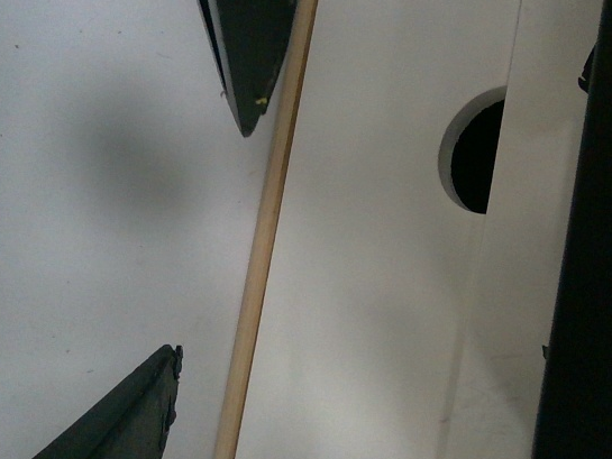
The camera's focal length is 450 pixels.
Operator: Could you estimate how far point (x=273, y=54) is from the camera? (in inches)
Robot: 3.3 inches or so.
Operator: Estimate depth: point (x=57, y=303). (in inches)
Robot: It's 6.8 inches away.
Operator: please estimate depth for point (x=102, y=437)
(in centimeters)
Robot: It's 7.1 centimeters away.
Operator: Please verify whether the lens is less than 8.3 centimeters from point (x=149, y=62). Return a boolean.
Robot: False
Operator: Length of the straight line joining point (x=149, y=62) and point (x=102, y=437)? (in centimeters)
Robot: It comes to 16.3 centimeters.
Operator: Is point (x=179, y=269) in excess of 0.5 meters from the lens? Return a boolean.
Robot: False
